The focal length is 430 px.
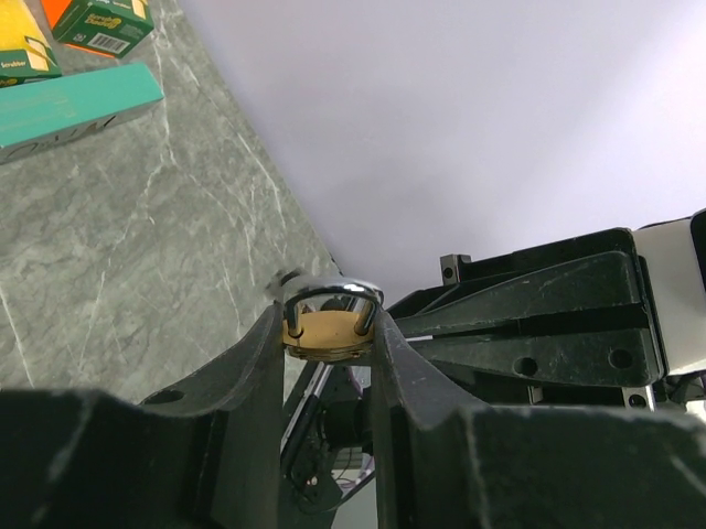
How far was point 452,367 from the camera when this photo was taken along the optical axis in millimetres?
178

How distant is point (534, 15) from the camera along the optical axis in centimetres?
51.9

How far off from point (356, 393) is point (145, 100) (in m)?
0.497

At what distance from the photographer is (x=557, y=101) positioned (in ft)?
1.842

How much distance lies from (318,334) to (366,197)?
620 millimetres

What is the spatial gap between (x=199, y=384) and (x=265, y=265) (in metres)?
0.526

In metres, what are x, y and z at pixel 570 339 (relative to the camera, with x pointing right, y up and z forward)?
(0.084, -0.028, 0.165)

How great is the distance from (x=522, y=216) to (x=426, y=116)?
21.3 cm

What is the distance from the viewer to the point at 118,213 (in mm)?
432

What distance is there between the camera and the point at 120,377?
391 mm

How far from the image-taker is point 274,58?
2.091 feet

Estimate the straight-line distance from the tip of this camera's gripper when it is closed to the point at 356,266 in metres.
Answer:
0.656

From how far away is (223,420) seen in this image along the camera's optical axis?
6.2cm

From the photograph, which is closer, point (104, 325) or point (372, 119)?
point (104, 325)

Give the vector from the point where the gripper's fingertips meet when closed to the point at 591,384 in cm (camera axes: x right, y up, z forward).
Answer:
(9.5, -2.6, 1.0)

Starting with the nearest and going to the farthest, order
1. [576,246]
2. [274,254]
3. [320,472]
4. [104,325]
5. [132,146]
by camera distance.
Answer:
[576,246], [104,325], [132,146], [320,472], [274,254]

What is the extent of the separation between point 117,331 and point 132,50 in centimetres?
33.4

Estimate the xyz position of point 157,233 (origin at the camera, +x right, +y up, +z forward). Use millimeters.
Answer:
(-210, 37, 465)

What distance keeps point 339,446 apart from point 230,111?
1.631ft

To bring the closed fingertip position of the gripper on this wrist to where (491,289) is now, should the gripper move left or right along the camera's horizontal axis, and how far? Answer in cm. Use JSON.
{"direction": "right", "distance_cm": 6.2}

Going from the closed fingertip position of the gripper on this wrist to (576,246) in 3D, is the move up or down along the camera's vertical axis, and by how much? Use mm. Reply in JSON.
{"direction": "up", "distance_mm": 27}

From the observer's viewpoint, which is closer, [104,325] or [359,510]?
[104,325]

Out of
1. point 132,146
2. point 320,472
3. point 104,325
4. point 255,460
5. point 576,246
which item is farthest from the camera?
point 320,472

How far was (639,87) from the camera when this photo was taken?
0.527m

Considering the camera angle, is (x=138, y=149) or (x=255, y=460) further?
(x=138, y=149)

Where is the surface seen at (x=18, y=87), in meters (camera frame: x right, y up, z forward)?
(-0.260, 0.141, 0.334)

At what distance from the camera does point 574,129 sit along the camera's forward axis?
57.4cm
